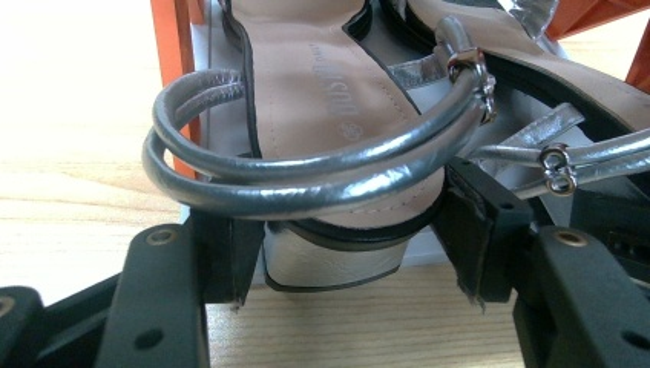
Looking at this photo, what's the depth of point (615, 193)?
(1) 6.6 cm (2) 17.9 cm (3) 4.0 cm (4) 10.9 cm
4
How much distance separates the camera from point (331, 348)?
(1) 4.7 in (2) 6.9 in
1
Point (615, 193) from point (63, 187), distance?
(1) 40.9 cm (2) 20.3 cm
2
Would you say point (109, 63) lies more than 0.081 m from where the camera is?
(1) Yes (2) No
1
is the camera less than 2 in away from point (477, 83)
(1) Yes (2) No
2
